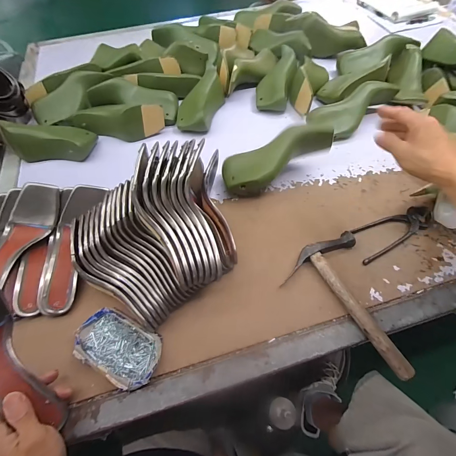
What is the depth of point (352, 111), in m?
0.61
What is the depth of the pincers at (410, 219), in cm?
49.0
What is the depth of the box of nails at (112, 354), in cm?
38.8
